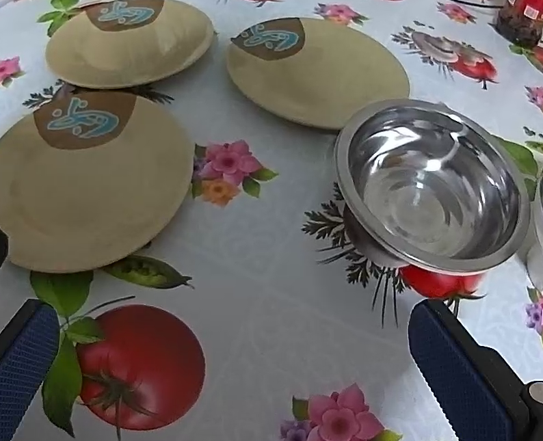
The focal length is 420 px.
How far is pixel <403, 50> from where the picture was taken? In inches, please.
Looks like 14.9 inches.
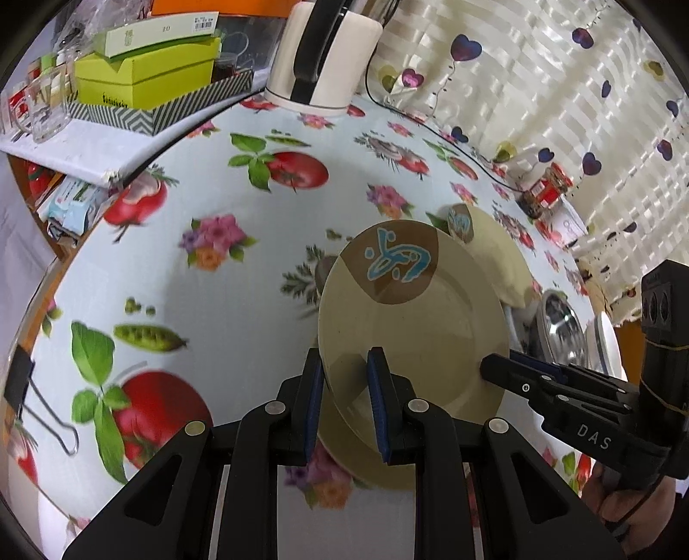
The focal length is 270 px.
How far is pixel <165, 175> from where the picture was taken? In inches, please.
Looks like 7.5 inches.
